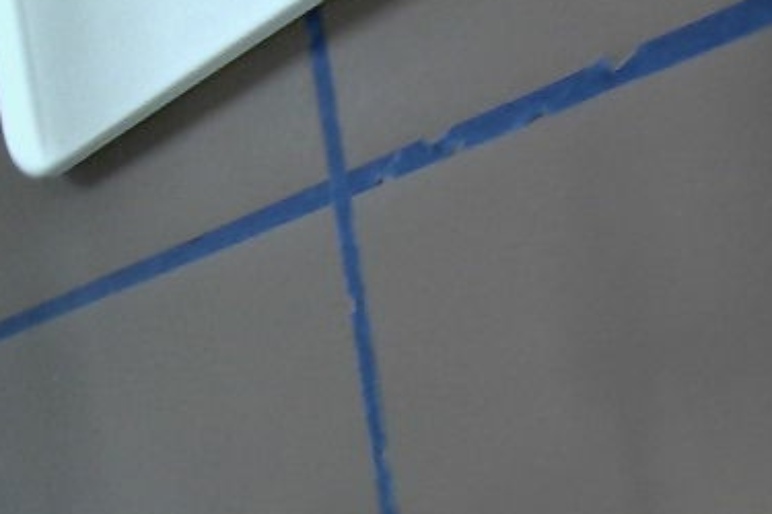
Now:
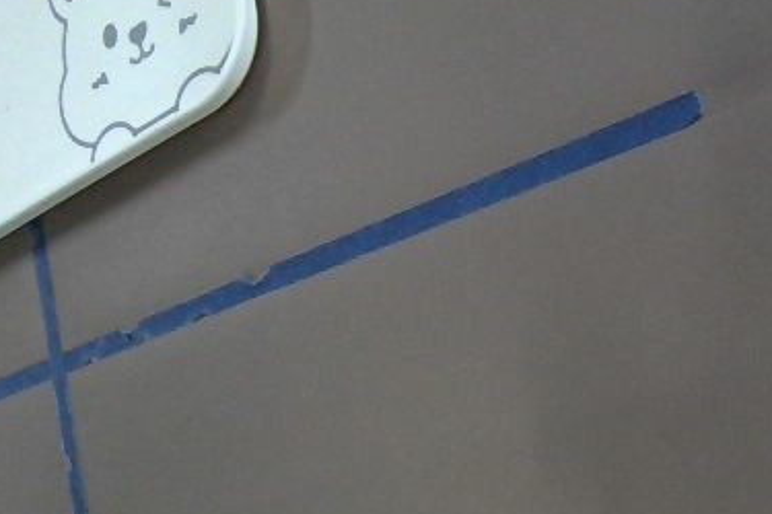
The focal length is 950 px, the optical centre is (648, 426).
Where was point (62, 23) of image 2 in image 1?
out of view
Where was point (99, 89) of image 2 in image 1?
out of view
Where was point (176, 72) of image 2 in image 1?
out of view
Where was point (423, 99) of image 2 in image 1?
out of view
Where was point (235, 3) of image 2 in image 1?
out of view
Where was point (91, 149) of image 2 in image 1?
out of view
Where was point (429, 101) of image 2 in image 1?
out of view
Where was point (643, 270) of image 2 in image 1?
out of view
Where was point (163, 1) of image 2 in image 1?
out of view
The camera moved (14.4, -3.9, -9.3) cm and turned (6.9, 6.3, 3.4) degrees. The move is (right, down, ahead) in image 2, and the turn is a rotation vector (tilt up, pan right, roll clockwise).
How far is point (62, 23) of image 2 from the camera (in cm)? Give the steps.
In image 1: out of view, so can't triangulate
Depth: about 40.7 cm
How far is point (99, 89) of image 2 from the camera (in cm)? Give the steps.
In image 1: out of view, so can't triangulate
Depth: about 39.8 cm
